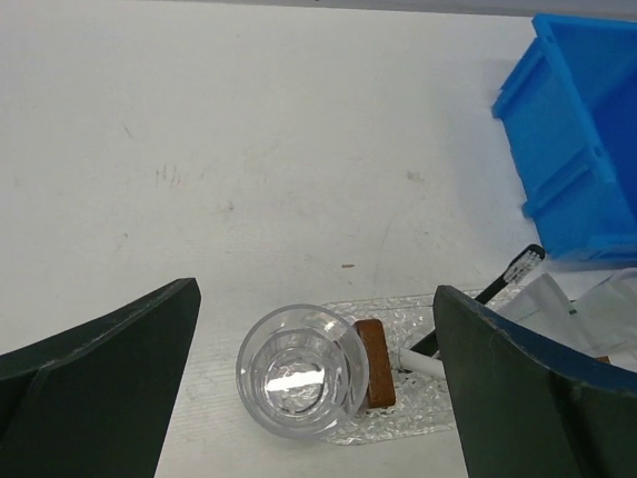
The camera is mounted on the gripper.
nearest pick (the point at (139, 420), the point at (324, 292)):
point at (139, 420)
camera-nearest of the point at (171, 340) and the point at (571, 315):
point at (171, 340)
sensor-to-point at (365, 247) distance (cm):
42
